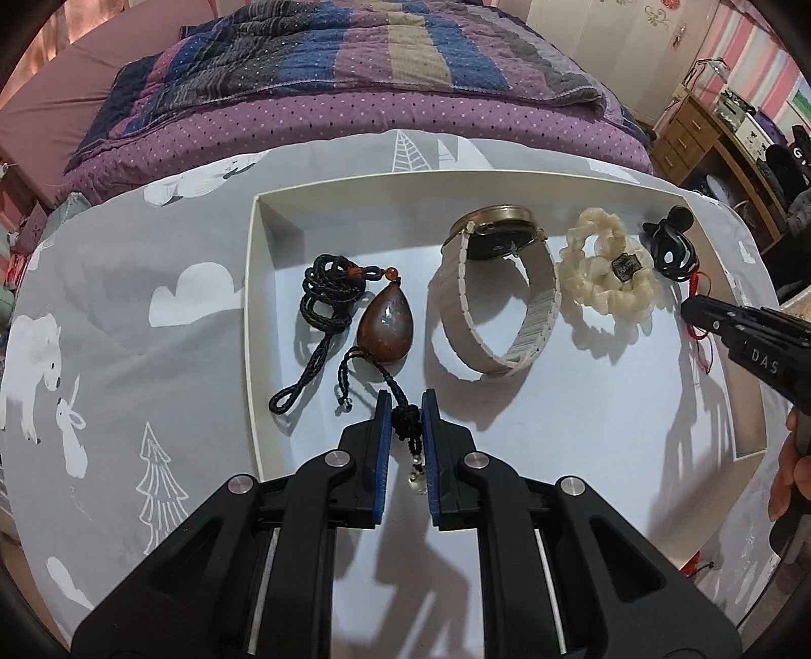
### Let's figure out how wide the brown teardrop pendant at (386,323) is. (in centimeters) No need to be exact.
2 centimeters

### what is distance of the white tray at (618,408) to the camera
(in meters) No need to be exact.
0.14 meters

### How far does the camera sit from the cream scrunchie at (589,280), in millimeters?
149 millimeters

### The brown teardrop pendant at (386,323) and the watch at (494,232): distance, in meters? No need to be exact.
0.06 meters

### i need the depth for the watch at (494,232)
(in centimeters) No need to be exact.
13 centimeters

